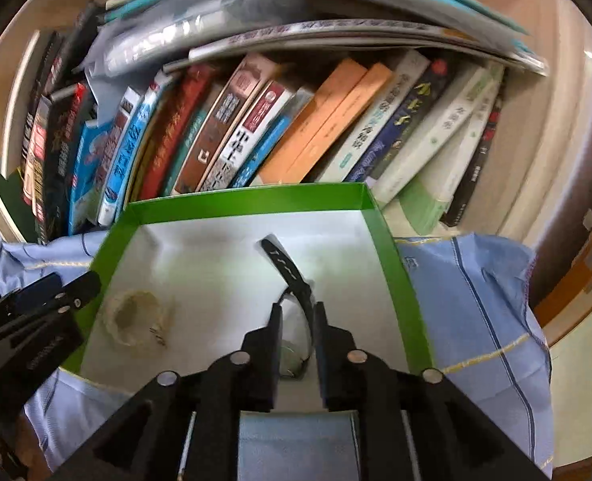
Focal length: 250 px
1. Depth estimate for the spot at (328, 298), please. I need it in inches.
9.1
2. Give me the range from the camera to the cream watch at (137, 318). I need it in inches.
7.8
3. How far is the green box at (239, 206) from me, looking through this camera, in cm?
25.8
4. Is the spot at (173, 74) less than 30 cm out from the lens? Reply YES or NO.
YES
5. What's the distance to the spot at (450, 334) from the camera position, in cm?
19.2
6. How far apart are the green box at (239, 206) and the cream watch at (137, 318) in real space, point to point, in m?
0.160
